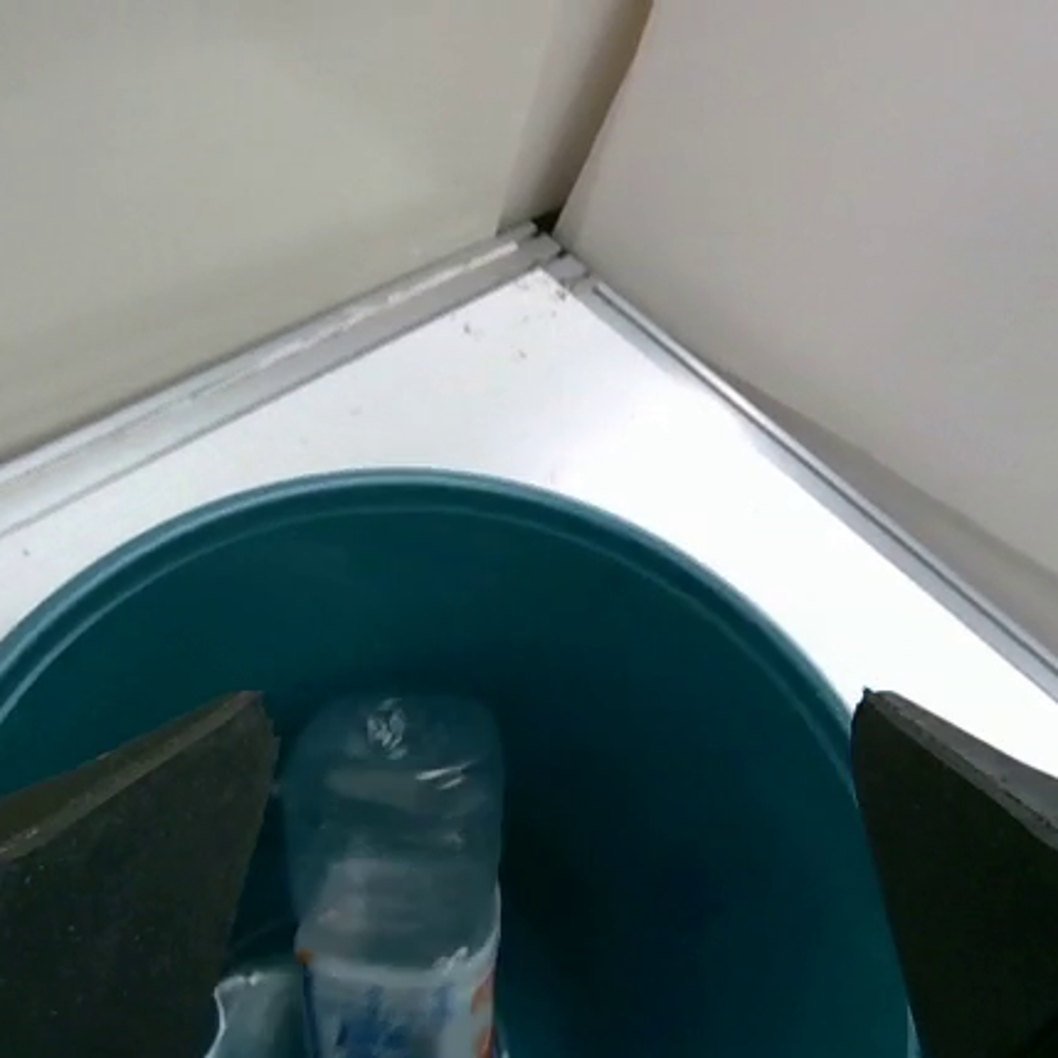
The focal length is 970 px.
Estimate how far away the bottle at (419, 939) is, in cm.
30.7
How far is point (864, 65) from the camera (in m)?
0.668
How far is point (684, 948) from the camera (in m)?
0.351
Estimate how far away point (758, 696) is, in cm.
29.3
